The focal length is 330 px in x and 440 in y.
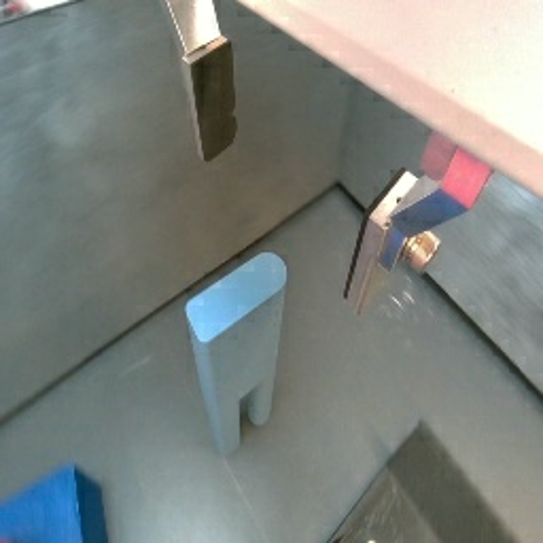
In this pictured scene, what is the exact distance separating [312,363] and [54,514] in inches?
8.29

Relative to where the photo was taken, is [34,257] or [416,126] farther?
[416,126]

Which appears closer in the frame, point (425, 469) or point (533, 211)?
point (425, 469)

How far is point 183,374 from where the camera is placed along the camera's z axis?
299 mm

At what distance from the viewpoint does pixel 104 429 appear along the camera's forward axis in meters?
0.27

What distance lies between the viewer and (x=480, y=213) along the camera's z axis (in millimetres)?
330

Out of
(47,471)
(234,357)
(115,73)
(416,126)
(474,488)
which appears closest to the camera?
(234,357)

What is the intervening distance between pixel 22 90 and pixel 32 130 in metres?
0.02

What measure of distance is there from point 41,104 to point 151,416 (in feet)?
0.69

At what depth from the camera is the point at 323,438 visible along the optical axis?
0.28 metres

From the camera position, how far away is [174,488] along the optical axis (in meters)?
0.26

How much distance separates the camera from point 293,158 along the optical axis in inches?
14.95

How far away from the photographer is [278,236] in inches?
14.94

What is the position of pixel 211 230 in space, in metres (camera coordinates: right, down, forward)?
(-0.055, -0.032, 0.340)

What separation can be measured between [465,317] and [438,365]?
0.06m

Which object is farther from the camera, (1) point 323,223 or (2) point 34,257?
(1) point 323,223

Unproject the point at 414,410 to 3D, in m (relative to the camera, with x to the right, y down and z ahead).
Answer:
(0.133, 0.093, 0.293)

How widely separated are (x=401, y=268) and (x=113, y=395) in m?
0.31

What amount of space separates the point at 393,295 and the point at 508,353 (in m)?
0.11

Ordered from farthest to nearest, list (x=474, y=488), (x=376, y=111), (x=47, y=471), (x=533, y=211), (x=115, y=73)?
(x=376, y=111), (x=533, y=211), (x=115, y=73), (x=47, y=471), (x=474, y=488)

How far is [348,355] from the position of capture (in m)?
0.32

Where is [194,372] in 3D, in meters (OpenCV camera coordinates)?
(-0.065, 0.069, 0.301)

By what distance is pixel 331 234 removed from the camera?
384 millimetres
